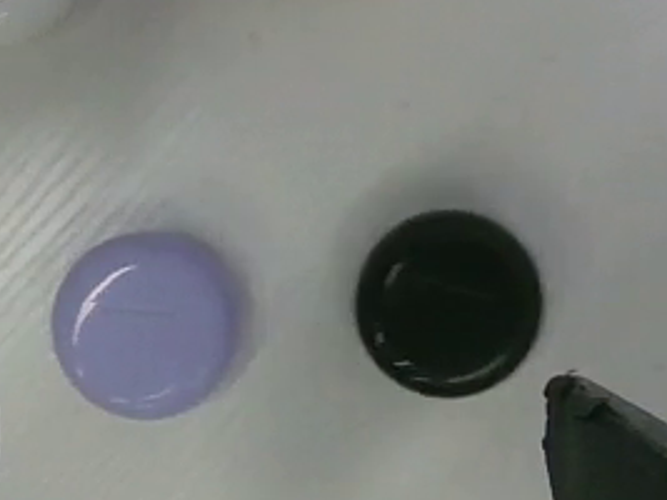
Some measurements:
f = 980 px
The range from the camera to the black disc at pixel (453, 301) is 24.9 centimetres.
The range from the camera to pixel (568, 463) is 13.9 centimetres.
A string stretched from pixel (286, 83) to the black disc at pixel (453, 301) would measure 7.3 centimetres.
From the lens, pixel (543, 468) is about 27.1 centimetres away.
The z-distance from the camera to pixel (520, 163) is 26.7 centimetres.
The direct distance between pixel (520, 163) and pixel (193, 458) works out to 12.0 centimetres.
